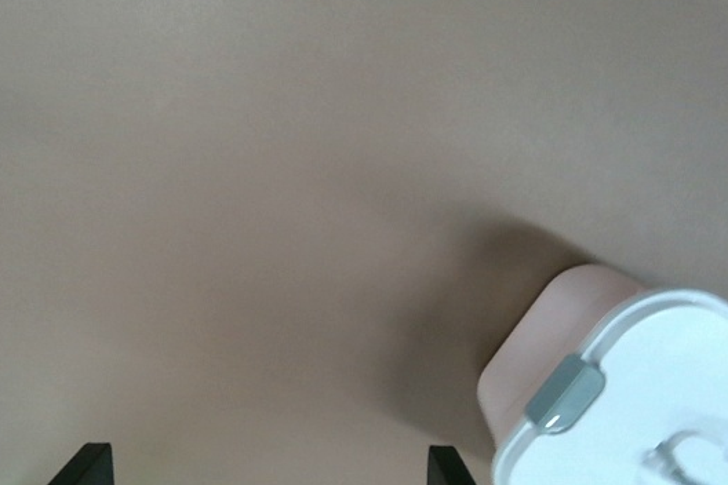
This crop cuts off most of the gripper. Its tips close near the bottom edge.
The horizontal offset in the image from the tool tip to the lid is 29.4 cm right.
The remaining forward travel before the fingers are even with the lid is 26.7 cm.
